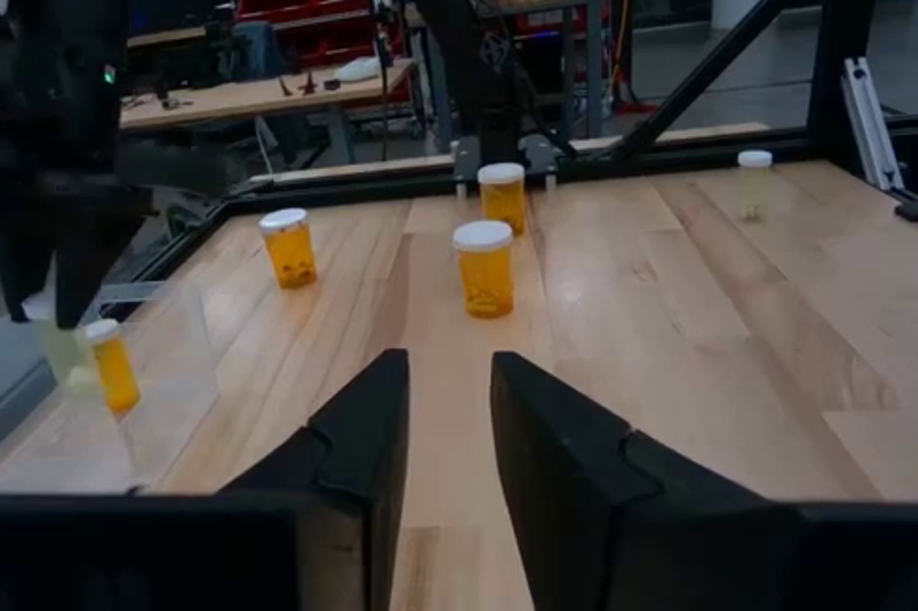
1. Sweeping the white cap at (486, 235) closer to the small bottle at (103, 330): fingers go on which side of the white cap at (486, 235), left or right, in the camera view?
right
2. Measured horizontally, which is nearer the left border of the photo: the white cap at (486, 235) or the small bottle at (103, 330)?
the small bottle
